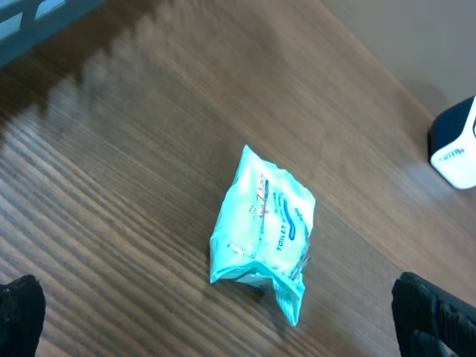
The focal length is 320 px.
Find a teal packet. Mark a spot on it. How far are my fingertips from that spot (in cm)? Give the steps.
Where the fingertips would meet: pixel (223, 293), depth: about 9.5 cm
Teal packet: pixel (259, 241), depth: about 21.1 cm
Ahead = object depth - fingertip depth = 21.1 - 9.5 = 11.6 cm
Right of the fingertips: about 2.3 cm
Down from the fingertips: about 0.7 cm
Straight-line distance = sqrt(ahead^2 + right^2 + down^2) = sqrt(11.6^2 + 2.3^2 + 0.7^2) = 11.8 cm
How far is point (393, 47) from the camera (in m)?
0.55
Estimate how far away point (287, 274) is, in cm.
20.6
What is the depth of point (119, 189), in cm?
20.9
